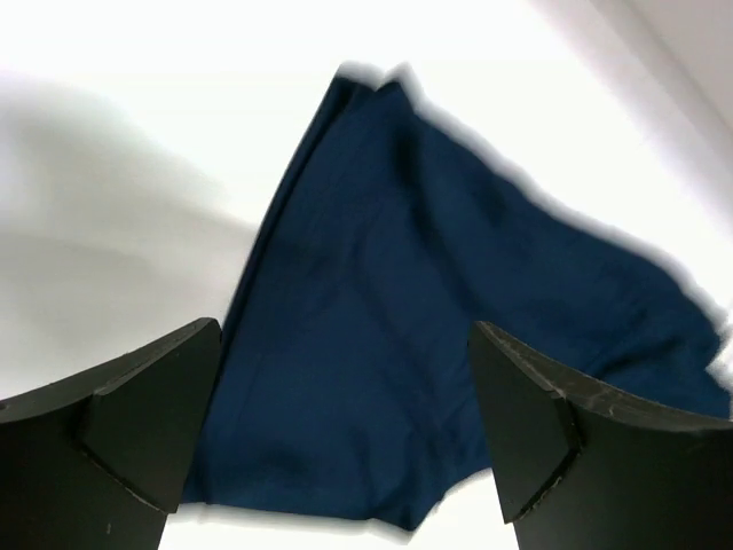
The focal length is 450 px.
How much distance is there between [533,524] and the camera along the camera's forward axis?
95 millimetres

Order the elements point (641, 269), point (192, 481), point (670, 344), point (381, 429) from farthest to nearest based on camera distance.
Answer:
point (670, 344) > point (641, 269) > point (381, 429) > point (192, 481)

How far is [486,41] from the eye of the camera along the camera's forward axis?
0.800 ft

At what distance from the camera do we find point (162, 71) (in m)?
0.18

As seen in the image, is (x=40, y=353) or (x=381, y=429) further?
(x=381, y=429)

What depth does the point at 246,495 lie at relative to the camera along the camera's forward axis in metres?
0.30

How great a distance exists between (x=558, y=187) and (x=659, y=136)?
0.343 feet

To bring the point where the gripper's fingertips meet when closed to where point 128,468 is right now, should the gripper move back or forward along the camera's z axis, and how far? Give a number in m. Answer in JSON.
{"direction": "back", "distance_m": 0.056}

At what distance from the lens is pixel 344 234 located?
254 millimetres

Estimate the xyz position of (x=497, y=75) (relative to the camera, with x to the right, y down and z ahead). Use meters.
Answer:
(0.080, -0.117, 0.256)

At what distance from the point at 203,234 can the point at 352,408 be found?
16.3cm

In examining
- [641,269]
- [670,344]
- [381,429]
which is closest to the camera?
[381,429]

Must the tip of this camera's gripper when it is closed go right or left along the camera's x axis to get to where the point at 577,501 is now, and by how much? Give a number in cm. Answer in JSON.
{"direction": "right", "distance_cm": 4.2}

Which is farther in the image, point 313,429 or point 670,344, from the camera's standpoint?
point 670,344

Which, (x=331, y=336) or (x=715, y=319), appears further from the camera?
(x=715, y=319)

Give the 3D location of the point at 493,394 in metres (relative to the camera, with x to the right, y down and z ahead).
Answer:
(0.037, 0.031, 0.122)

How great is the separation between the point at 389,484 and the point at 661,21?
377mm

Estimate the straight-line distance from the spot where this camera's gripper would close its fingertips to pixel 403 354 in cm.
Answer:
17.3

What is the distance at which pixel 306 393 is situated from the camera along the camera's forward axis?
29.2 cm

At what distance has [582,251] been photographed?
355 millimetres

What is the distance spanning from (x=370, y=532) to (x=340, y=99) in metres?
0.35

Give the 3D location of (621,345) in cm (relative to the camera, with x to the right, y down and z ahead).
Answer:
(26.6, 6.7, 45.0)

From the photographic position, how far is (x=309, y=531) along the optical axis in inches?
13.88

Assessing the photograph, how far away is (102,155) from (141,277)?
58mm

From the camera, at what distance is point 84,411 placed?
0.258 ft

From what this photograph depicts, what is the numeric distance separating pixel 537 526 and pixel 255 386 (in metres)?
0.20

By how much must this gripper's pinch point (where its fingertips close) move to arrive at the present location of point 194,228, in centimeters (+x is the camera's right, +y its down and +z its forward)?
(-7.4, -4.1, 6.7)
